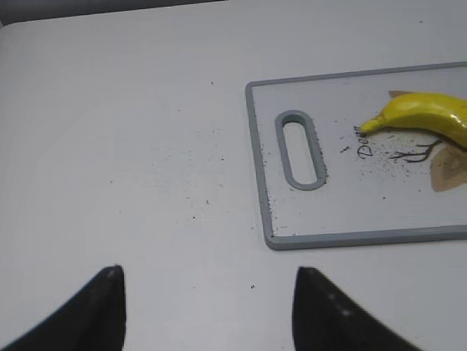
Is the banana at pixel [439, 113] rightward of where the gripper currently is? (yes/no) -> Yes.
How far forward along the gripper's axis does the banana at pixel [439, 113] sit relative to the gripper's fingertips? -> About 30.4 centimeters along the axis.
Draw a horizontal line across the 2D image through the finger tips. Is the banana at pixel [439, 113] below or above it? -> The banana at pixel [439, 113] appears above the finger tips in the 2D image.
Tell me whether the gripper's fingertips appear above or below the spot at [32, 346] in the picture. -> In the picture, the gripper's fingertips are above the spot at [32, 346].
